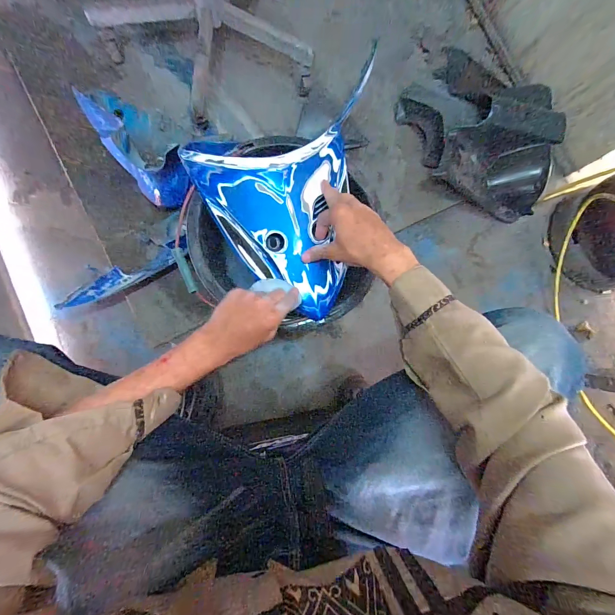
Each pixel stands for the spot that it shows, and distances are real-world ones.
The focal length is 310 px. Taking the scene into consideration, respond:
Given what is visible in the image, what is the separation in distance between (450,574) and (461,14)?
54.69 inches

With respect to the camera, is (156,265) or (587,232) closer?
(156,265)

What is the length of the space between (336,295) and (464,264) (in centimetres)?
52.8

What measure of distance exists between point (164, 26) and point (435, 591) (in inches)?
45.75

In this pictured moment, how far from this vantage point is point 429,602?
22.5 centimetres

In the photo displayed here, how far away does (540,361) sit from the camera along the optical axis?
37.2cm

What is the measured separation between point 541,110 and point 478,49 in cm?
39.7

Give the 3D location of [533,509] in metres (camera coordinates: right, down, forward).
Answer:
(0.186, 0.166, 0.254)

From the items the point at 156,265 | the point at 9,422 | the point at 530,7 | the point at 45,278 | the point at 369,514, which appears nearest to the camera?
the point at 9,422

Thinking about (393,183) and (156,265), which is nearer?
(156,265)

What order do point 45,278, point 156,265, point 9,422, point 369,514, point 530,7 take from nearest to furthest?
point 9,422 < point 369,514 < point 156,265 < point 45,278 < point 530,7

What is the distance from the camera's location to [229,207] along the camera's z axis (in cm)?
48.3

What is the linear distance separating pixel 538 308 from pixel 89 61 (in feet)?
4.383

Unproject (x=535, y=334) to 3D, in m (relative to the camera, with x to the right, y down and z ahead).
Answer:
(0.280, 0.033, 0.380)

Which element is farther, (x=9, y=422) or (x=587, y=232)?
(x=587, y=232)

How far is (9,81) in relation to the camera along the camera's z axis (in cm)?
77.1

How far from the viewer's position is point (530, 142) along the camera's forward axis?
0.775 m

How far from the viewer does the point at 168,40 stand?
0.792 metres

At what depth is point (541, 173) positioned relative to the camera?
787 millimetres

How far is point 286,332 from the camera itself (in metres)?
0.760

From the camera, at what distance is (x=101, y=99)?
2.342 feet

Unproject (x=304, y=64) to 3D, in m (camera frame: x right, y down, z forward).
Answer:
(-0.008, -0.601, 0.764)

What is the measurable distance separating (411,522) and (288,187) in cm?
47.9
